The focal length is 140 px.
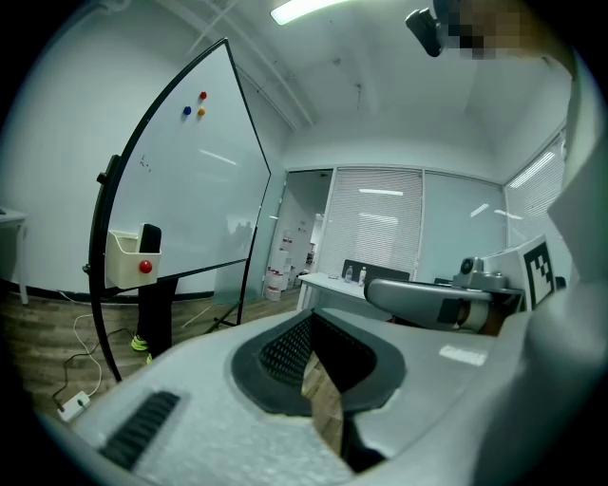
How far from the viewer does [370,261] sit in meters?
1.734

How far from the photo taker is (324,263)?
2.003 m

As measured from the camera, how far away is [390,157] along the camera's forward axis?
176.6 centimetres

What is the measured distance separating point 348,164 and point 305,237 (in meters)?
2.128

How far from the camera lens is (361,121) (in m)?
2.055

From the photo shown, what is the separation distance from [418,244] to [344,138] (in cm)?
209.2

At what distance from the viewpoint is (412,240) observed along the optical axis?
5.025 feet

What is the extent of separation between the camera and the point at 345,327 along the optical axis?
2.95 inches

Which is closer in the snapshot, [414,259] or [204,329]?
[204,329]

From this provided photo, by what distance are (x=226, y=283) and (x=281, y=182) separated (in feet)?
6.390

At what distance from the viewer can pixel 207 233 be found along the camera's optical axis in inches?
24.37

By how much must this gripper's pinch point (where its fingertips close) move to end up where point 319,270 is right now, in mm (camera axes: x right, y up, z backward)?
(167, -361, -1908)

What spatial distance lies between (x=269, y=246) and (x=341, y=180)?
164.8 cm

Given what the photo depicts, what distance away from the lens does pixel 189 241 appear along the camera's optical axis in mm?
496

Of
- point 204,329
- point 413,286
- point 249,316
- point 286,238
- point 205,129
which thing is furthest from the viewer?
point 286,238

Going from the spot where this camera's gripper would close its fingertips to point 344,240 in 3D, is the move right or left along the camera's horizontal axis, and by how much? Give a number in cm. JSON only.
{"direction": "right", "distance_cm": 49.8}

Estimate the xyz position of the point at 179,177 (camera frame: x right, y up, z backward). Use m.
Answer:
(-0.429, 0.212, -0.362)

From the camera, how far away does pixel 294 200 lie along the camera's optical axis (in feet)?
10.031

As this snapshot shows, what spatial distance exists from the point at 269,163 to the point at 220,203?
1909 millimetres

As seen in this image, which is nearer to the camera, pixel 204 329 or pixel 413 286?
pixel 413 286

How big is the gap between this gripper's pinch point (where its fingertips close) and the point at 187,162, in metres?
0.599

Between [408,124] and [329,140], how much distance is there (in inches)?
55.69

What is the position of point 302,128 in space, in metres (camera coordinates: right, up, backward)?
(-0.105, 2.454, -2.652)

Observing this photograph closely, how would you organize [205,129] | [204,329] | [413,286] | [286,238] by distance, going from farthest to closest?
[286,238] > [204,329] > [205,129] > [413,286]

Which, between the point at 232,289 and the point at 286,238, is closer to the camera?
the point at 232,289

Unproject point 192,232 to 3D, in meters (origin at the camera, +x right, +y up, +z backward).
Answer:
(-0.477, 0.038, -0.503)

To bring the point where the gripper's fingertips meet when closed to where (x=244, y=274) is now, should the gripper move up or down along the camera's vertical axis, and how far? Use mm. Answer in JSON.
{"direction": "down", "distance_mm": 282}
